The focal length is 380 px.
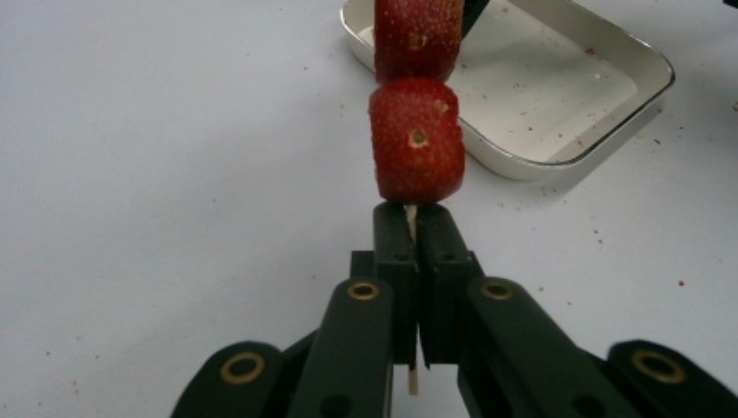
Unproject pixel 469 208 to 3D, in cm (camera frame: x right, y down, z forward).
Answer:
(4.2, 0.0, 16.1)

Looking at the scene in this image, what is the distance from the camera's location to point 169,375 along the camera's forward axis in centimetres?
11.3

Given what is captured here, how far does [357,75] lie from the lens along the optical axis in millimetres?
203

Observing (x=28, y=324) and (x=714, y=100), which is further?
(x=714, y=100)

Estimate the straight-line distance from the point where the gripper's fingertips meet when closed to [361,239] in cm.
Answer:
3.6

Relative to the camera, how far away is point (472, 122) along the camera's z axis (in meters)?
0.188

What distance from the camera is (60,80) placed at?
0.579ft

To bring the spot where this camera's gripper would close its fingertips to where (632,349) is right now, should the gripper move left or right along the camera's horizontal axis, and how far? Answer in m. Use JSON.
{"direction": "right", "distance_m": 0.031}

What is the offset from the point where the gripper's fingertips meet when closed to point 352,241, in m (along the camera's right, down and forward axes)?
(-0.016, 0.005, 0.032)

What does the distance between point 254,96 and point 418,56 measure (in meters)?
0.120

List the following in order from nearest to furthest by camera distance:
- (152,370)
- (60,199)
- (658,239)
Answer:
1. (152,370)
2. (60,199)
3. (658,239)

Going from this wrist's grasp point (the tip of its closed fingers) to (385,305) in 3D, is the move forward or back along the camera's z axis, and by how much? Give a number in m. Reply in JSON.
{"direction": "back", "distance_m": 0.048}

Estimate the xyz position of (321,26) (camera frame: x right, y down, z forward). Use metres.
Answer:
(-0.029, -0.109, 0.226)

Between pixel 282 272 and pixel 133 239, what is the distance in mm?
56

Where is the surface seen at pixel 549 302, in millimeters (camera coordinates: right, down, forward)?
(67, 35, 140)

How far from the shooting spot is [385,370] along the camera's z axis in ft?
0.171

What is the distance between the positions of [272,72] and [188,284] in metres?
0.119

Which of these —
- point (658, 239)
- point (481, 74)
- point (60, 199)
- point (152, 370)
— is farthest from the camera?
point (481, 74)

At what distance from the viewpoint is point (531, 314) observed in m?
0.062

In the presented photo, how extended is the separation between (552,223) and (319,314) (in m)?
0.105

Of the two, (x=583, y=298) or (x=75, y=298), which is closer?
(x=75, y=298)

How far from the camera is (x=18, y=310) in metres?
0.118

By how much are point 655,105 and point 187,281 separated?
263mm

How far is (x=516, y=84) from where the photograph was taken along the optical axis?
8.28 inches

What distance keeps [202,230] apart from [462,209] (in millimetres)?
104

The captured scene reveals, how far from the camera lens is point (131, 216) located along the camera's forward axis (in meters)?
0.141
